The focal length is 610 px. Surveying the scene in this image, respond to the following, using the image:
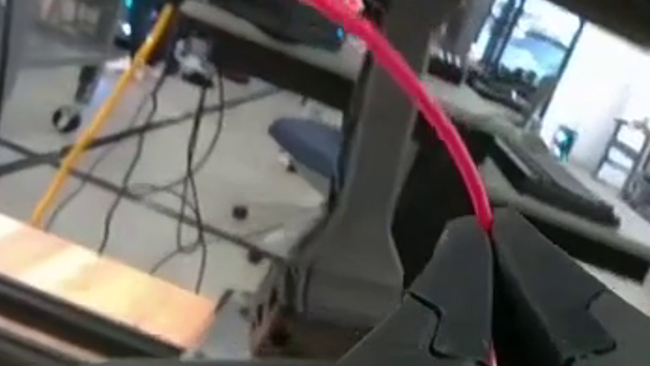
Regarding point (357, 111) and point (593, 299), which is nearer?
point (593, 299)

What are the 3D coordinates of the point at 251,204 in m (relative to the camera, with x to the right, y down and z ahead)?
(-0.315, 0.091, 2.793)

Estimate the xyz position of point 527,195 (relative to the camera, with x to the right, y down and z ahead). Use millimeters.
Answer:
(278, 17, 802)

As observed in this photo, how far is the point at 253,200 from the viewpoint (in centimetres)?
284.6

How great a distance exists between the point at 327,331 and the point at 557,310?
1.141 ft

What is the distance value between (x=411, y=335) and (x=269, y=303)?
14.78 inches

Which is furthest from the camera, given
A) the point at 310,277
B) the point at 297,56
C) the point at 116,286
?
the point at 297,56

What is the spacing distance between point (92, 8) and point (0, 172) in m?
1.07

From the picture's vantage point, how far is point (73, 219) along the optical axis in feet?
7.24

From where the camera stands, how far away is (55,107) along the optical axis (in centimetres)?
302.8

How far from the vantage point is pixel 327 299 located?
396 mm

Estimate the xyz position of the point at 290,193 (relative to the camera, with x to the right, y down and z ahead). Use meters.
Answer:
(-0.159, 0.046, 3.081)

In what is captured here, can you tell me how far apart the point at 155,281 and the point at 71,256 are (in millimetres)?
76

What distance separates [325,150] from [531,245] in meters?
2.10

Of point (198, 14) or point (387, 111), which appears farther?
point (198, 14)

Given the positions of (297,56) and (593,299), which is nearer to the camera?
(593,299)

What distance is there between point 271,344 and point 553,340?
1.254ft

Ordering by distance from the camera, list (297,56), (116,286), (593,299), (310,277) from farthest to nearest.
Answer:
(297,56) > (116,286) > (310,277) > (593,299)

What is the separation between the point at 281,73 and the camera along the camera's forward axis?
0.79m

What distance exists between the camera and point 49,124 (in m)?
2.84

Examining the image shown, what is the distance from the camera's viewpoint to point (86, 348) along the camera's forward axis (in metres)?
0.48

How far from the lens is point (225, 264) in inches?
87.99

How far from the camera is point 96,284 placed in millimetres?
569
